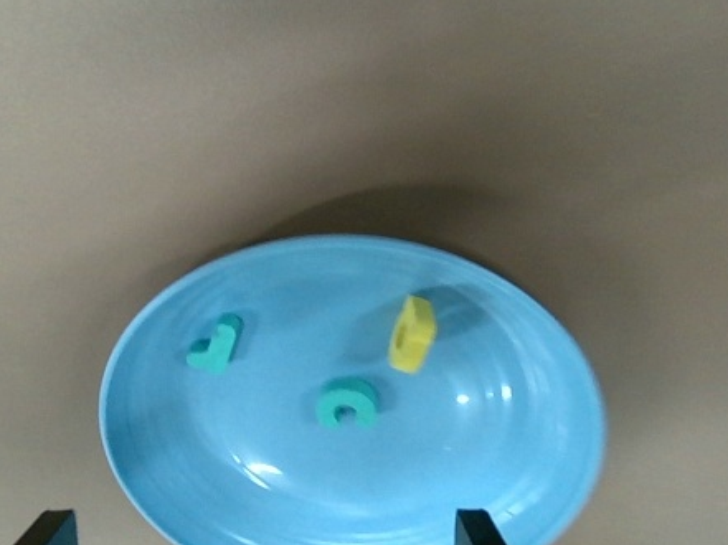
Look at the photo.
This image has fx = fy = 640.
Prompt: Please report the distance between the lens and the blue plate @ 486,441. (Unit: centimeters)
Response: Estimated at 27.4 centimetres.

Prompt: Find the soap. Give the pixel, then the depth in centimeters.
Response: I can't tell, because I don't see any soap.

